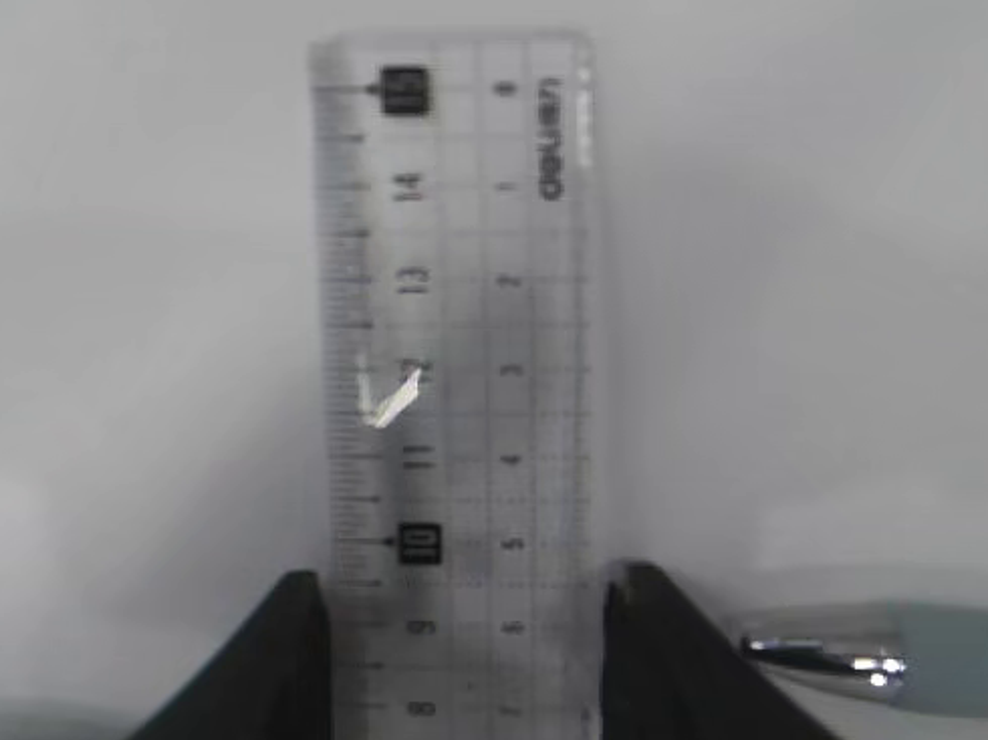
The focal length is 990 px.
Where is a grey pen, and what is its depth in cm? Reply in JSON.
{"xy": [944, 660], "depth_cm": 11.0}
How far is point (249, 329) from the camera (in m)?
0.116
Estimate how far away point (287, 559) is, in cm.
12.2
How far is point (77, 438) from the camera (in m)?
0.121
